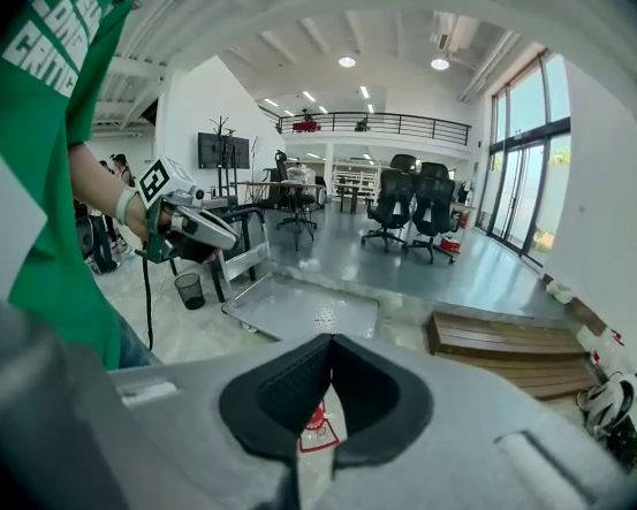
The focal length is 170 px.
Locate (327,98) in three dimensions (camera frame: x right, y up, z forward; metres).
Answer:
(0.246, 6.339, 5.533)

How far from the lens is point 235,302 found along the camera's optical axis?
1261 millimetres

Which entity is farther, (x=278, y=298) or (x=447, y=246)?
(x=447, y=246)

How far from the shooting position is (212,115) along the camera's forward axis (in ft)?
8.449

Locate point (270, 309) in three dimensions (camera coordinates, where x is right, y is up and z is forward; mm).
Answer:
(-368, -409, 1275)

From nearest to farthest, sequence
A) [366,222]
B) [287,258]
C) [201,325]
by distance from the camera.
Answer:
[201,325] < [287,258] < [366,222]

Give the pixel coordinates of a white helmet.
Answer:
(608, 402)

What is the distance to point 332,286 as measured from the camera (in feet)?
5.045

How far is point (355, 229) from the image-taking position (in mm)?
2992

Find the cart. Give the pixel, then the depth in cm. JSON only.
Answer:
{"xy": [303, 306], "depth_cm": 132.2}

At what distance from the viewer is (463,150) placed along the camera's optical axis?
4298 mm

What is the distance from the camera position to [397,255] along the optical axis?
2.048 meters

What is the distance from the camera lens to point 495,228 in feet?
10.594

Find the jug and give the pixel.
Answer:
(316,421)

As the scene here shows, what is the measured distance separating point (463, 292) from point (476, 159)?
5743 mm

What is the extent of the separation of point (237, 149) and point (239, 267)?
3274mm

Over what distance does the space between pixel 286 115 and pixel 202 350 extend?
8868 millimetres

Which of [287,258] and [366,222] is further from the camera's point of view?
[366,222]

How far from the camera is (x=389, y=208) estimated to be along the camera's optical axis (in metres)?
1.962

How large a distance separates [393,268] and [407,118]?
21.437 feet
